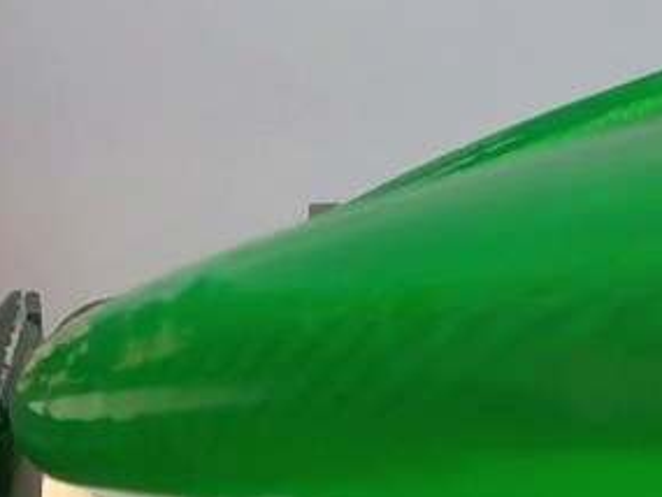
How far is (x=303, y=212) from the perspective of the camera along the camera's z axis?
3.024ft

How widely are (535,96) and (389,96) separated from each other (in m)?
0.120

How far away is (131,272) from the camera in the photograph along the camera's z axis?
957 millimetres

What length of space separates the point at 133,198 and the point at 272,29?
0.682ft

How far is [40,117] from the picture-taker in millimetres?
967

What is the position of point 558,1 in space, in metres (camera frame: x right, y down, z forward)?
(0.184, -0.207, 0.874)

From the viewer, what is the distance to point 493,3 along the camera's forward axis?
0.884 metres

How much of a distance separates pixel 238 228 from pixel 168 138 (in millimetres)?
110

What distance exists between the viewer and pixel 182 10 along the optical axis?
36.89 inches

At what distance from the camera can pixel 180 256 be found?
0.948m

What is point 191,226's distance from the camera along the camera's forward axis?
0.944 m

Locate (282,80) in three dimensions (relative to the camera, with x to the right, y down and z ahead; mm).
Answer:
(-46, -154, 923)

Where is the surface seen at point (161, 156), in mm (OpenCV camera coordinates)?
(-162, -87, 947)

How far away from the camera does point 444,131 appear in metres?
0.898

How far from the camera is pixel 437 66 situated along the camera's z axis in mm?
895
